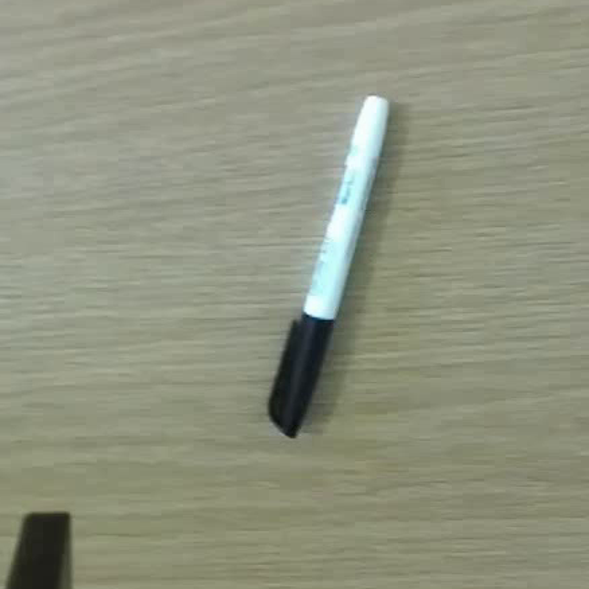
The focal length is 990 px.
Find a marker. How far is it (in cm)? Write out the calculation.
Location: (335, 265)
Edges: (280, 431), (384, 98)
Apparent size = sqrt((384 - 280)^2 + (431 - 98)^2) = 349 px
Actual size ≈ 13.7 cm
Depth = focal length * actual size / apparent size = 990 * 13.7 / 349 = 38.9 cm
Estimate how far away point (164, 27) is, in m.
0.372
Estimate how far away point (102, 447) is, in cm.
42.8
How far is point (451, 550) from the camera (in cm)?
44.7
